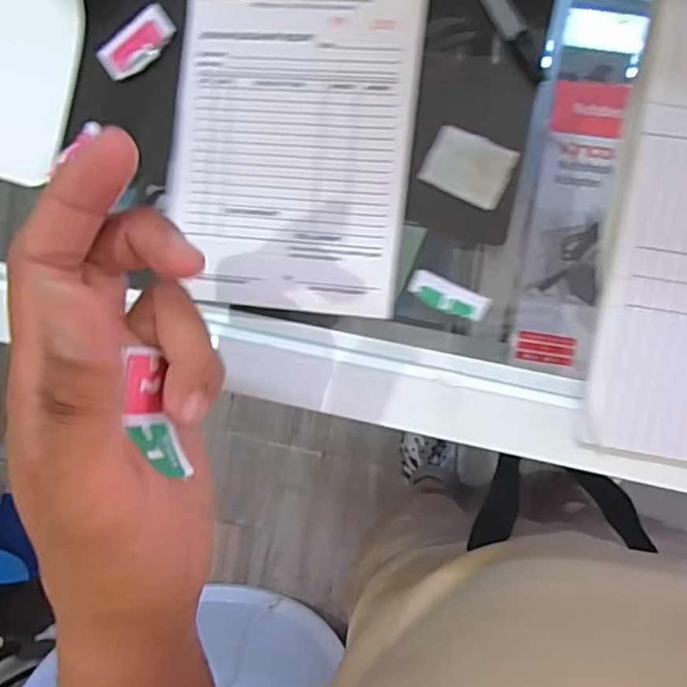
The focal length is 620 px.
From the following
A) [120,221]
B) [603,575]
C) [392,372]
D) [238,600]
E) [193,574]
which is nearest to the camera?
[120,221]

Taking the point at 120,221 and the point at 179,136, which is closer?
the point at 120,221

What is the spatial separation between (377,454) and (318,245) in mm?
1102

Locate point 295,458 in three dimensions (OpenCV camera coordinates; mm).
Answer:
(-107, 264, 1398)

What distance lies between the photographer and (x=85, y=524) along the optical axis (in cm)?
17.3

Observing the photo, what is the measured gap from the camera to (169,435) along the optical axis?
9.47 inches

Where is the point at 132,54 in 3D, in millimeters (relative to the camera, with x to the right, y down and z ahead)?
(-99, -135, 311)

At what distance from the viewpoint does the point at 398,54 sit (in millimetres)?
277

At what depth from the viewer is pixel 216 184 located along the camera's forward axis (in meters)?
0.296

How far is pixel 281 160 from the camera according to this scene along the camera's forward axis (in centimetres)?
28.9

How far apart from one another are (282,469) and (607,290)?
1.222 meters

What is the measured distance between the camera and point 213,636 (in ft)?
4.013

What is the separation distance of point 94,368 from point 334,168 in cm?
15.8

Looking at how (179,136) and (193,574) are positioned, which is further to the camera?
(179,136)

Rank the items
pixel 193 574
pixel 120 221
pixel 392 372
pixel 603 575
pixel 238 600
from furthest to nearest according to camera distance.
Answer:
pixel 238 600 → pixel 603 575 → pixel 392 372 → pixel 193 574 → pixel 120 221

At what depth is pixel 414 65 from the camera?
0.276 meters

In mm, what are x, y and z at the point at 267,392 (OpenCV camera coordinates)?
(-34, 23, 287)

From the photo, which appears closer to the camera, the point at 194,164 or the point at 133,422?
the point at 133,422

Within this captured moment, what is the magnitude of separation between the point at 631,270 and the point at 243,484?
128.4 centimetres

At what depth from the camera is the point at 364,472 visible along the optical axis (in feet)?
4.449

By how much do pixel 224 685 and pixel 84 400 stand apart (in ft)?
4.107

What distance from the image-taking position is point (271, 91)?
0.289 m
